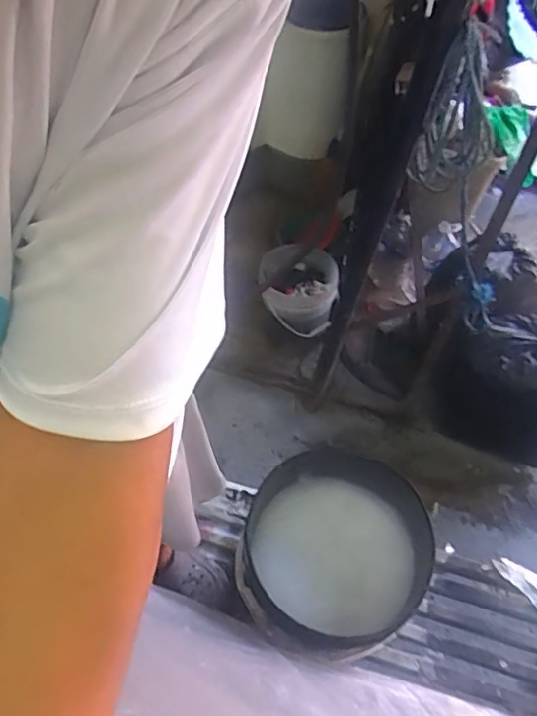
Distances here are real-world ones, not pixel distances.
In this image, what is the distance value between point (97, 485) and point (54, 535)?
1.07 inches

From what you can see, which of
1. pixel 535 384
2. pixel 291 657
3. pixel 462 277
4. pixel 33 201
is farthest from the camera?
pixel 535 384

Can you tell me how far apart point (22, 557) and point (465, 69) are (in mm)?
1180

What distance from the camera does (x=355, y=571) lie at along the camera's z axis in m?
0.943

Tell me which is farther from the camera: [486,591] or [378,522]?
[486,591]

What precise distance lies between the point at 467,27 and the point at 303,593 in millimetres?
1064

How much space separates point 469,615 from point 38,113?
1.260 m

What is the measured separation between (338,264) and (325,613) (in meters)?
1.453

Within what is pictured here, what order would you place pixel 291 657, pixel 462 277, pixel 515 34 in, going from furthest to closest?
1. pixel 515 34
2. pixel 462 277
3. pixel 291 657

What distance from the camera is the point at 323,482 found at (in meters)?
0.999

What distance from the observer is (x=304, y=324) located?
7.181 feet

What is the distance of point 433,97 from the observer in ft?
3.796

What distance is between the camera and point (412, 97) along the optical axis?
119.0cm

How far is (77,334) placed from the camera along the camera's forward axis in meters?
0.223

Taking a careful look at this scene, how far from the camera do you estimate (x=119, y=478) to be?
253mm

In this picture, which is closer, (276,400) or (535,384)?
(535,384)

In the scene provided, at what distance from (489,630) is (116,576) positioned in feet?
3.789

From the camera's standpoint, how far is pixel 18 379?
0.804 ft

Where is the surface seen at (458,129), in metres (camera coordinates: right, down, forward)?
(0.391, -0.470, 1.162)

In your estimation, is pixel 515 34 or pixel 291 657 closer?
pixel 291 657

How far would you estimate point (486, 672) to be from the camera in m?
1.115

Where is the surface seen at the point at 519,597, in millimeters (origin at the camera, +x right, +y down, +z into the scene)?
(527, 502, 1185)

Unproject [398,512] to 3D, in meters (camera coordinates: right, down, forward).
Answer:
(0.221, 0.263, 0.960)
